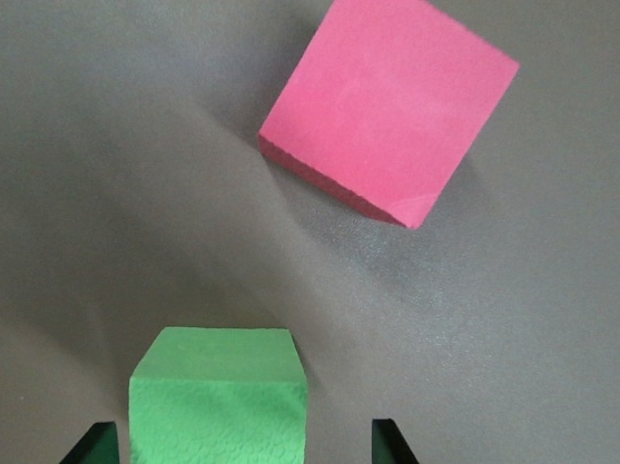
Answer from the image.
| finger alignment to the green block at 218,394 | left by 1 cm, up by 2 cm |
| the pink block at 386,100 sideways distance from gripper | right by 5 cm |
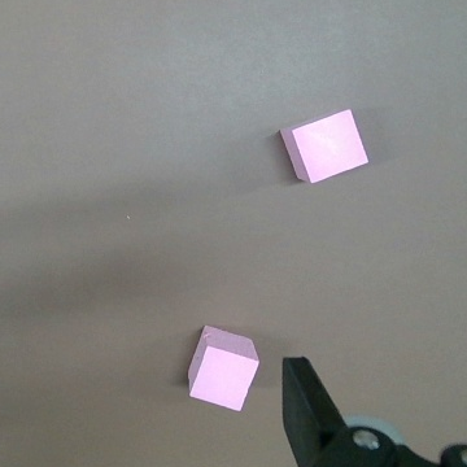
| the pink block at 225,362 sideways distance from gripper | right by 7 cm |
